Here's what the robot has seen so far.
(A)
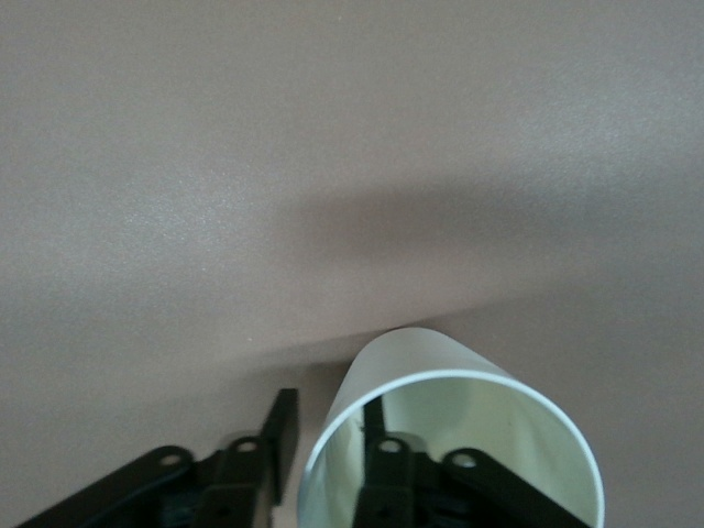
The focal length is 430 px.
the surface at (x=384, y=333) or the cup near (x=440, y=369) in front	the cup near (x=440, y=369)
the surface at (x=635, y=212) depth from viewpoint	183 millimetres
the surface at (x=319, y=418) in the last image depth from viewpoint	190 millimetres
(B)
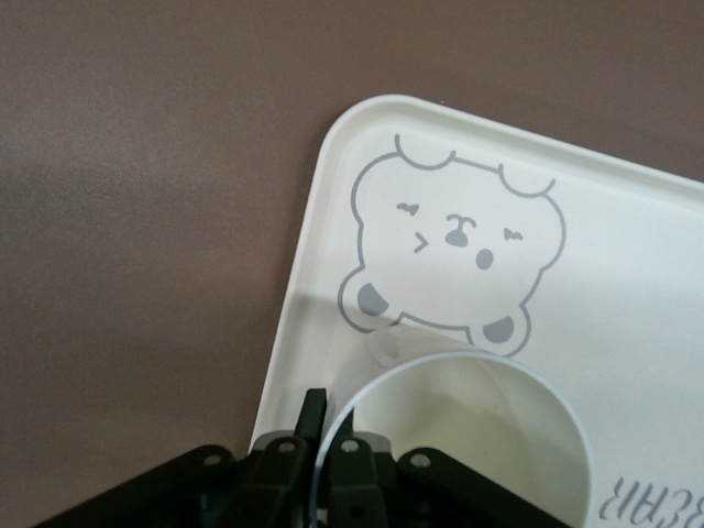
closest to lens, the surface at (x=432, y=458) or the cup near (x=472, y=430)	the surface at (x=432, y=458)
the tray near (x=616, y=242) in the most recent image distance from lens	205 millimetres
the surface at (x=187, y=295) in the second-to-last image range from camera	183 millimetres
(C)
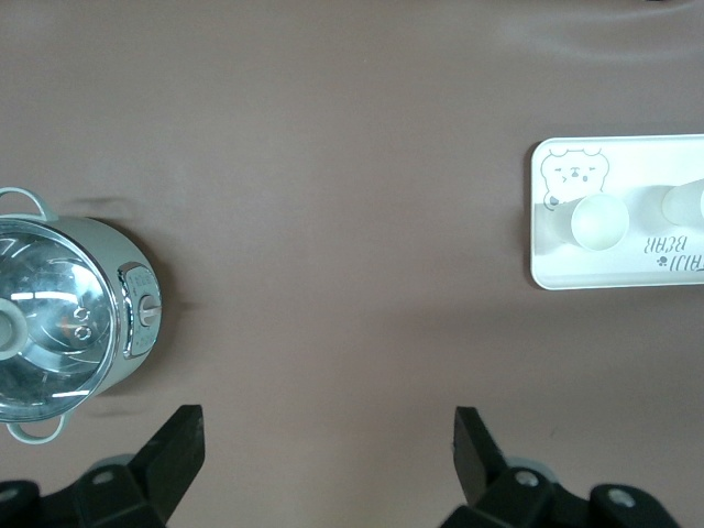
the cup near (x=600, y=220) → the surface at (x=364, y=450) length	476 millimetres
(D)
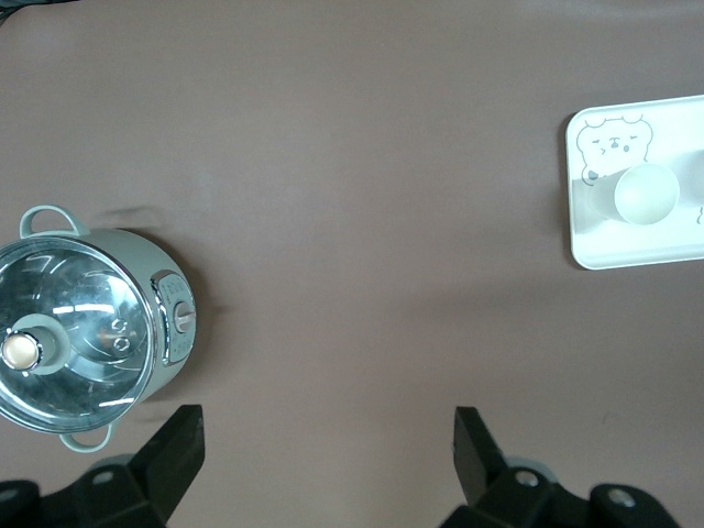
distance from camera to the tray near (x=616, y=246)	598 millimetres
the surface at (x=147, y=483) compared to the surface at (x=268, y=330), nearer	the surface at (x=147, y=483)
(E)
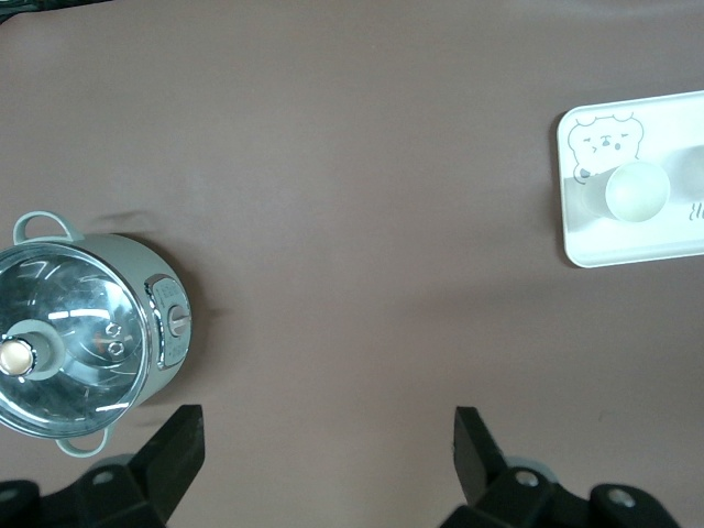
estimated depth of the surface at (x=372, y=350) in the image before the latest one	632 millimetres
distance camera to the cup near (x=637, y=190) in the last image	527 millimetres
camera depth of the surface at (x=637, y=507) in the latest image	93 millimetres
